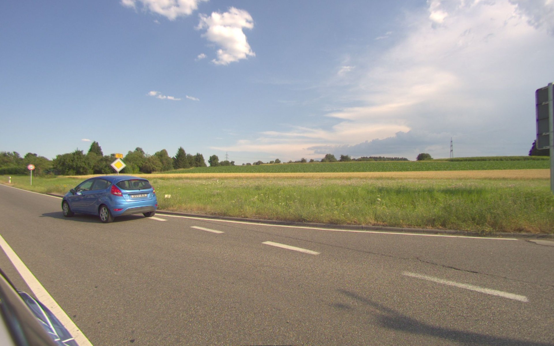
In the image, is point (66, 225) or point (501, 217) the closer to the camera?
point (501, 217)

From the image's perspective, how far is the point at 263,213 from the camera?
9.99 meters

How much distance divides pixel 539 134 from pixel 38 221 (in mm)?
19323

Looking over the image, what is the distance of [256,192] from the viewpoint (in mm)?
14646

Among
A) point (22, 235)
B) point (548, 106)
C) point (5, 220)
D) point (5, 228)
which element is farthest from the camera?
point (548, 106)

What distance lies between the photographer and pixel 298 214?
8513 millimetres

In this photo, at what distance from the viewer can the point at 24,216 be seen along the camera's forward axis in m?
10.5

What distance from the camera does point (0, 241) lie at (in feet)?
21.1

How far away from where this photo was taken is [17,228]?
810cm

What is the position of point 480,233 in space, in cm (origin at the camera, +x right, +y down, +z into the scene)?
(509, 145, 705)

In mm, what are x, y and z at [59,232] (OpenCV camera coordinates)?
(-5541, 1527, 7492)

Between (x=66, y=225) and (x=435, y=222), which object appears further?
(x=66, y=225)

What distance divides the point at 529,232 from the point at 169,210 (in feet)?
32.2

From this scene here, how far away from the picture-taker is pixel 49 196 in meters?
20.3

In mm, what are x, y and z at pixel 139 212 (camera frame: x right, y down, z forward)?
(-3850, 1143, 8304)

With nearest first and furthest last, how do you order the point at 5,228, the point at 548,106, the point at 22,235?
the point at 22,235
the point at 5,228
the point at 548,106

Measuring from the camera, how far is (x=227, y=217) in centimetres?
960

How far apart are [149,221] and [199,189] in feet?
38.0

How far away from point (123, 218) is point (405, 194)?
34.5 feet

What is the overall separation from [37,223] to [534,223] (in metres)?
13.8

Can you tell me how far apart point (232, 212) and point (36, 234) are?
5.23 metres

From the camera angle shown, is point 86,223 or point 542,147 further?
point 542,147

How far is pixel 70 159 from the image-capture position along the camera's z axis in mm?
72775
